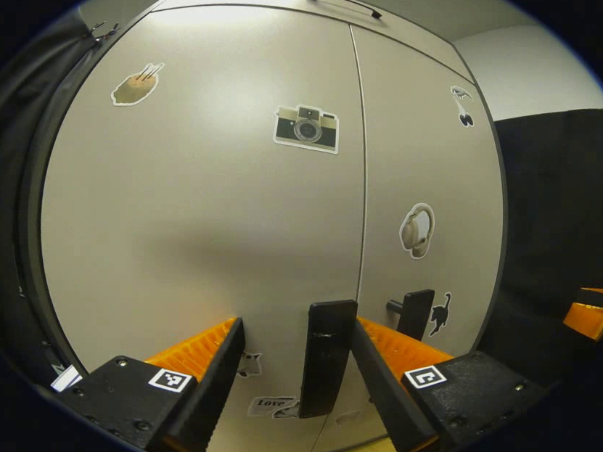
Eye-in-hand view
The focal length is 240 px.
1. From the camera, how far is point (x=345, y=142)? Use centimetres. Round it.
The depth is 16 centimetres.
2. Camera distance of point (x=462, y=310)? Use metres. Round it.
The depth is 0.20 metres.
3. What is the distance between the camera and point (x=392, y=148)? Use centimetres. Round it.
Around 17 centimetres.
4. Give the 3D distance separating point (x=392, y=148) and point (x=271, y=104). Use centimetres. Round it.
I get 10 centimetres.
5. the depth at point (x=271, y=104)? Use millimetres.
It's 145 millimetres away.
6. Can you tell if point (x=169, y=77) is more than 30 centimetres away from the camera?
No
